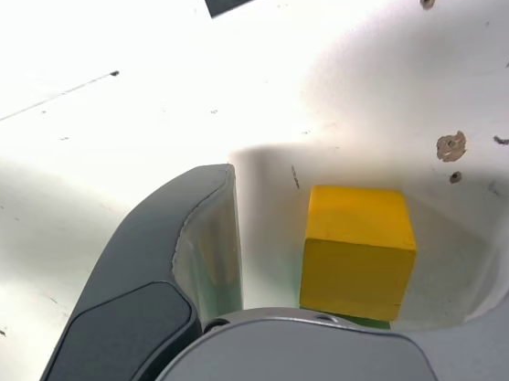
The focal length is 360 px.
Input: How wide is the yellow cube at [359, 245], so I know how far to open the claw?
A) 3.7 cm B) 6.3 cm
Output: A
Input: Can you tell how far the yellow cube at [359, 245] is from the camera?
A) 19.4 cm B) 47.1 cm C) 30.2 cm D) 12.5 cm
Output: D
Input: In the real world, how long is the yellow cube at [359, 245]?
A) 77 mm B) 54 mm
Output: B
